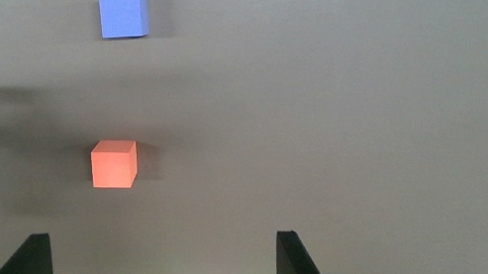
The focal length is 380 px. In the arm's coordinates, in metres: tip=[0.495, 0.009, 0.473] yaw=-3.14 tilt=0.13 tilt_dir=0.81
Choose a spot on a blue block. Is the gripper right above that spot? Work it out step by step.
Blue block: pixel (124, 13)
Spot straight below the gripper: (206, 75)
Offset right in the picture ≈ -0.118 m
Offset up in the picture ≈ 0.100 m
Picture right, in the arm's axes = (cos(yaw), sin(yaw)) = (cos(-3.14), sin(-3.14)) = (-1.000, -0.002)
Picture up, in the arm's axes = (-sin(yaw), cos(yaw)) = (0.002, -1.000)
Move = offset right × picture right + offset up × picture up = -0.118 × (-1.000, -0.002) + 0.100 × (0.002, -1.000) = (0.118, -0.100) m
Target = tip + move = (0.495, 0.009) + (0.118, -0.100) = (0.613, -0.091) m
Distance to move = √(0.118² + (-0.100)²) = 0.155 m
Lined up (within 0.02 m)? 0.155 ≥ 0.02, so no
